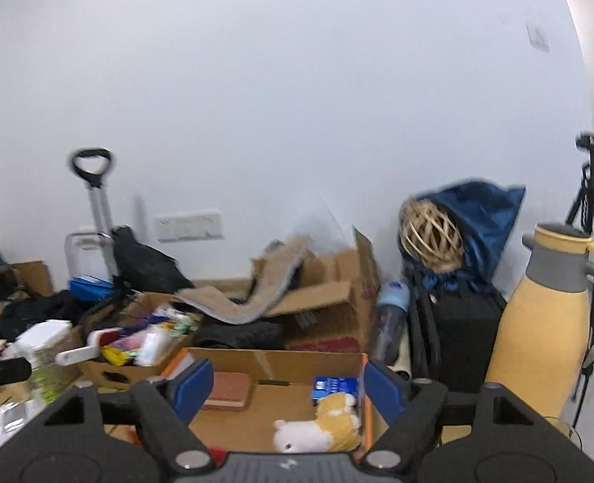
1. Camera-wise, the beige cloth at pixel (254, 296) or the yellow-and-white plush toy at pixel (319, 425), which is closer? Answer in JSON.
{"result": "yellow-and-white plush toy"}
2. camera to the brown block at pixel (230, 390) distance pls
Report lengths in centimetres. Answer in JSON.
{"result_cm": 49.0}
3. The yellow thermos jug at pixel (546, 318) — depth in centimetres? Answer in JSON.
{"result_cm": 28.3}
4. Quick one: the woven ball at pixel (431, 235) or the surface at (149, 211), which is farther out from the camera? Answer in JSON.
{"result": "surface at (149, 211)"}
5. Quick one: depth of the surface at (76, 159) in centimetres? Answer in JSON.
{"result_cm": 77.0}
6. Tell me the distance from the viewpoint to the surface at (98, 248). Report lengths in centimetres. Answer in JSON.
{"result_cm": 117.0}
